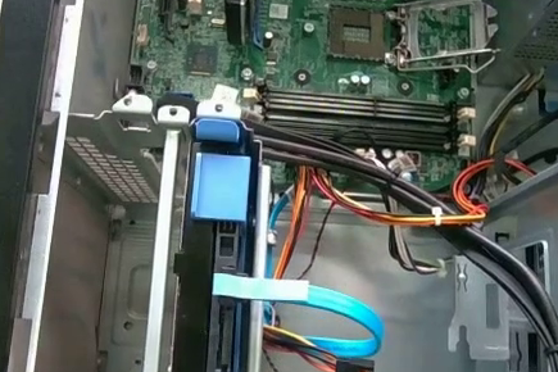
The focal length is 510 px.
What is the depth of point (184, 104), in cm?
27.1
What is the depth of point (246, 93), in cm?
33.6
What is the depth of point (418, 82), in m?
0.37
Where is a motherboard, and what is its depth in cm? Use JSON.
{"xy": [345, 37], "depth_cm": 37.0}
